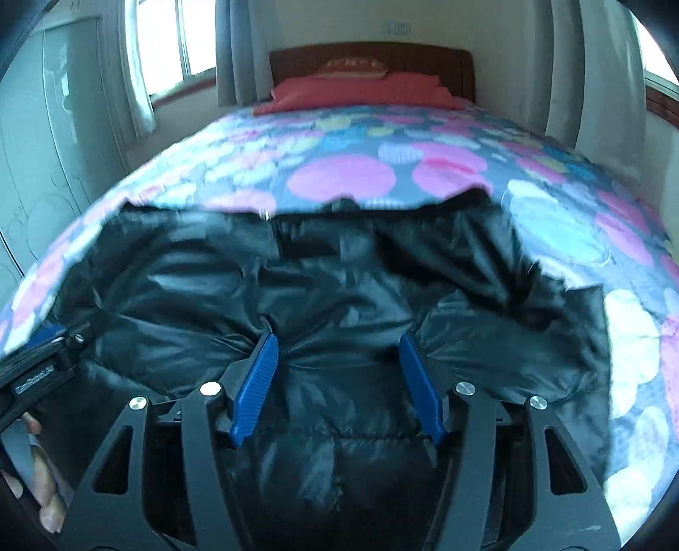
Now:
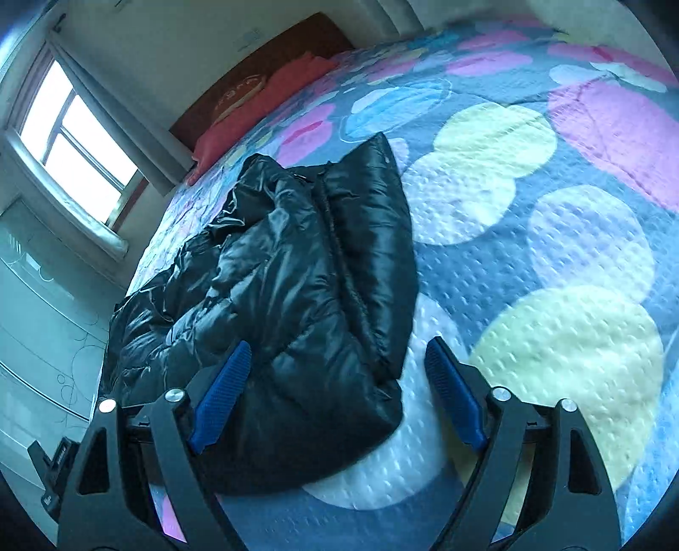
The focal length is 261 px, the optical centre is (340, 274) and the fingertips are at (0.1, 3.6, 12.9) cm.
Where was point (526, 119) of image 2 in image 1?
[651, 334]
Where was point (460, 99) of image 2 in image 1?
[618, 275]
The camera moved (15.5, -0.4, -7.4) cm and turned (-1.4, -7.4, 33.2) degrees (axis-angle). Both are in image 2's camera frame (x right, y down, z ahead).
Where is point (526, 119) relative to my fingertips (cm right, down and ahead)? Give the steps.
Same point in image 1: (651, 334)
Lens distortion: too large to triangulate
Estimated depth ≈ 13.8 cm
Right of the camera ≈ 14.6 cm
Down from the camera ≈ -12.2 cm
Offset = (right, down, depth) − fingertips = (14.6, -12.2, 13.8) − (0.1, 3.6, 12.9) = (14.5, -15.8, 0.9) cm
Between the fingers? no
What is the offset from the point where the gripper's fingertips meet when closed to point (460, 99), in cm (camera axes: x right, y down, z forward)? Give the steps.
Same point in image 1: (618, 275)
Lens distortion: too large to triangulate
Estimated depth ≈ 19.9 cm
Right of the camera ≈ 12.1 cm
Down from the camera ≈ -17.7 cm
Offset = (right, down, depth) − fingertips = (12.1, -17.7, 19.9) − (0.1, 3.6, 12.9) = (12.0, -21.3, 7.0) cm
Between the fingers? no
